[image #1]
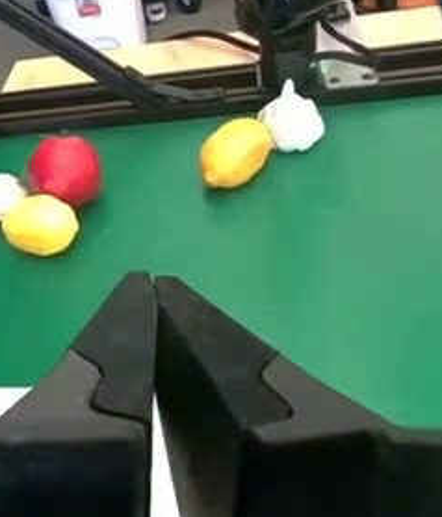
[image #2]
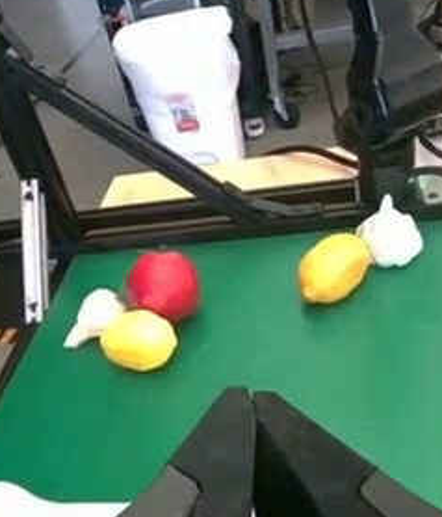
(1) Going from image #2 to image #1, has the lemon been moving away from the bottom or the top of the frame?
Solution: The bottom
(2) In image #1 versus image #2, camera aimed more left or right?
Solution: Right
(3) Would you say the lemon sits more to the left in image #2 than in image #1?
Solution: No
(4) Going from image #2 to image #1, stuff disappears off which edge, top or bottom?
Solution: Top
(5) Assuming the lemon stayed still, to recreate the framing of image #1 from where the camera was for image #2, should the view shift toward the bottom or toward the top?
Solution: Toward the bottom
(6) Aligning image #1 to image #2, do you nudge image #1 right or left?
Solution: Right
